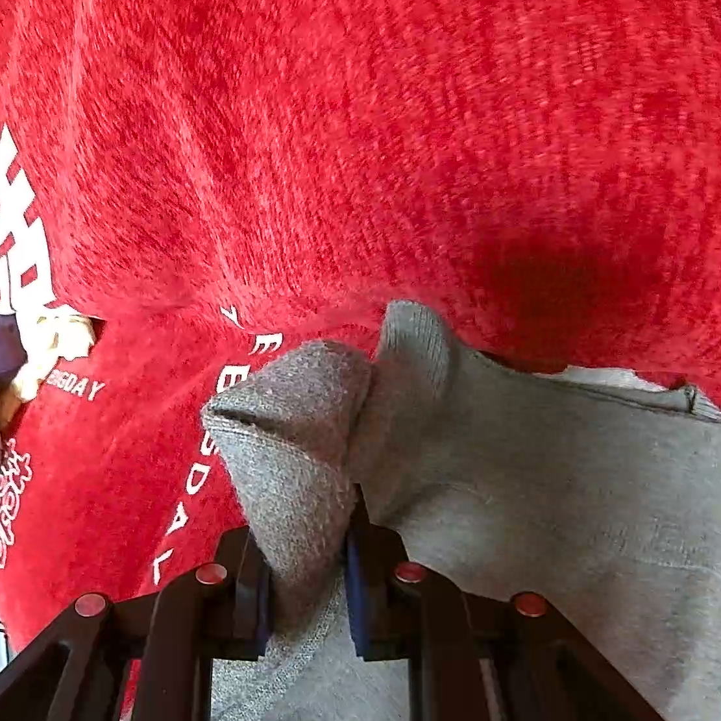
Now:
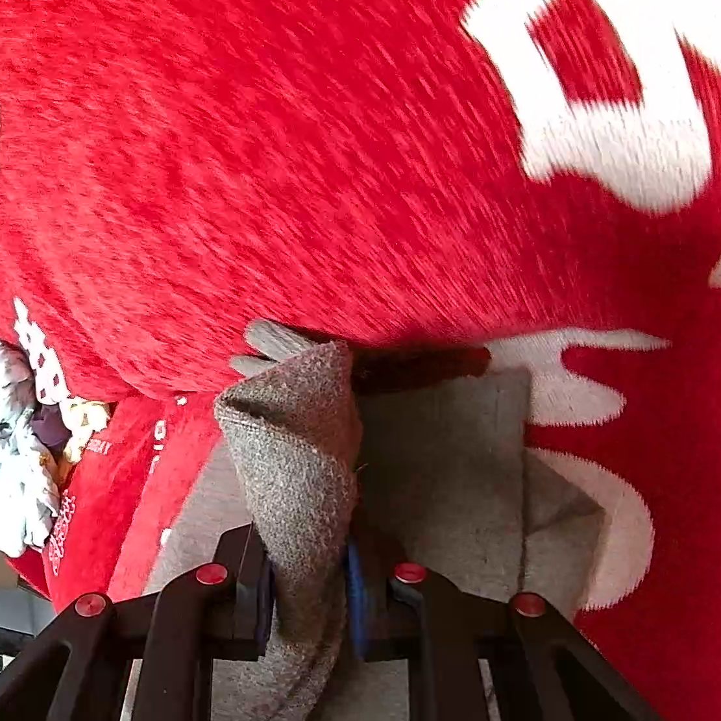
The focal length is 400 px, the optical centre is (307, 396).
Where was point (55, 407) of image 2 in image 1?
[10, 318]
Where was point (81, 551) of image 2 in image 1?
[53, 553]
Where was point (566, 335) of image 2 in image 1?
out of view
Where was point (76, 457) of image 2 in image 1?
[29, 393]
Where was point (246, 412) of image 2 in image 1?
moved
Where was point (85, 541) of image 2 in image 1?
[61, 540]
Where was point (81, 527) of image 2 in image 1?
[50, 513]
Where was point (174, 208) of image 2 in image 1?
out of view
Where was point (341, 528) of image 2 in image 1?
on the gripper
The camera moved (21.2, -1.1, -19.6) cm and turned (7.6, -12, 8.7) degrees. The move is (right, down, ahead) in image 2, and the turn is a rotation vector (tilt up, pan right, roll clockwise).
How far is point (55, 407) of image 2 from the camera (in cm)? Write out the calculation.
Match in image 1: (10, 318)
Lens distortion: too large to triangulate
Depth ≈ 77.5 cm
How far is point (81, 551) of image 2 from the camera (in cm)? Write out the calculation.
Match in image 1: (53, 553)
Lens distortion: too large to triangulate
Depth ≈ 55.3 cm
